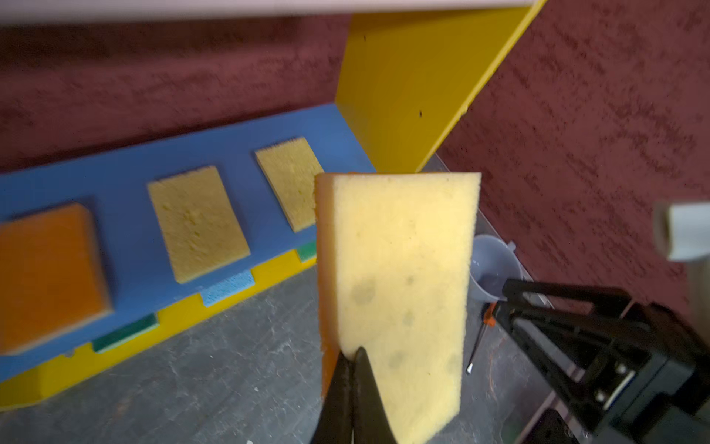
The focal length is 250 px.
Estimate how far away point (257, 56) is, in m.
0.445
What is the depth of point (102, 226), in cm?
27.5
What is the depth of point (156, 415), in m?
0.328
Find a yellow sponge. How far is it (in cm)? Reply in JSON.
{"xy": [205, 242], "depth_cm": 28.0}
